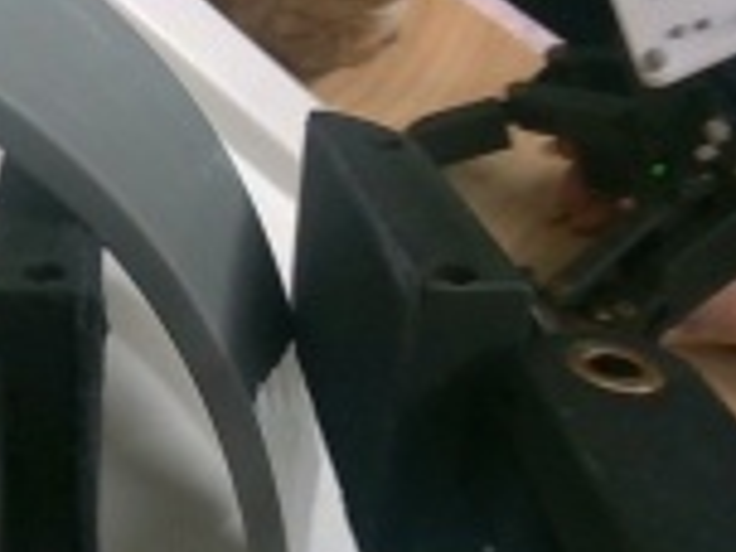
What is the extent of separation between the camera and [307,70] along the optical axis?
45.6cm

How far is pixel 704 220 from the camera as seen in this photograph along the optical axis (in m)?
0.376

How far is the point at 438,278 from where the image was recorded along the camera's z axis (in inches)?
3.19

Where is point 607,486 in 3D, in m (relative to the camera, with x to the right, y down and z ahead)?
(0.013, 0.012, 0.066)

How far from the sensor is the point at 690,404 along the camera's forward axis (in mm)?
76

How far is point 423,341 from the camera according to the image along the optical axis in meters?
0.081

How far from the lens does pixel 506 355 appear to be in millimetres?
81

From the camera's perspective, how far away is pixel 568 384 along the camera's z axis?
0.075 m

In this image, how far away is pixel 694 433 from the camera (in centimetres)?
7.3

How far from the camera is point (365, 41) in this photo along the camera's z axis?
458 mm
